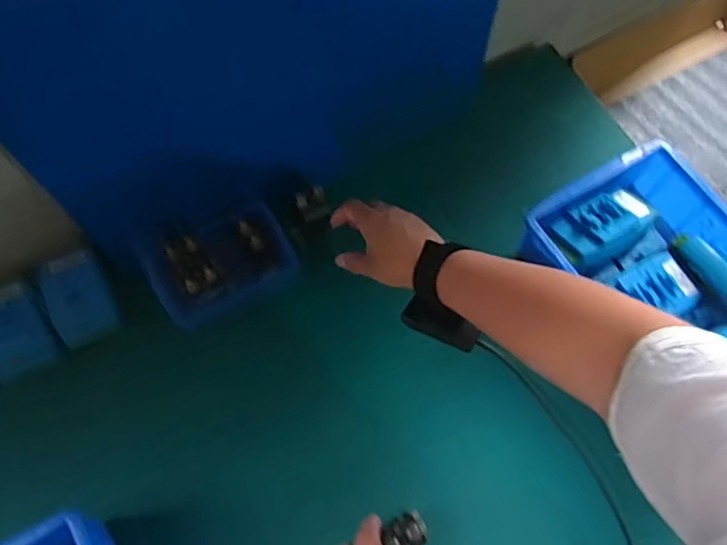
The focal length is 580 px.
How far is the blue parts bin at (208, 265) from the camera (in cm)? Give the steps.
Opposite edges: (154, 292), (285, 232)
True size ~ 15.1 cm
Size in the image = sqrt((285 - 154)**2 + (292 - 232)**2) = 144 px
Depth = focal length * true size / size in the image = 580 * 15.1 / 144 = 60.8 cm
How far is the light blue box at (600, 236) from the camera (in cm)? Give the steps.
Opposite edges: (566, 257), (642, 199)
True size ~ 10.4 cm
Size in the image = sqrt((642 - 566)**2 + (257 - 199)**2) = 96 px
Depth = focal length * true size / size in the image = 580 * 10.4 / 96 = 62.8 cm
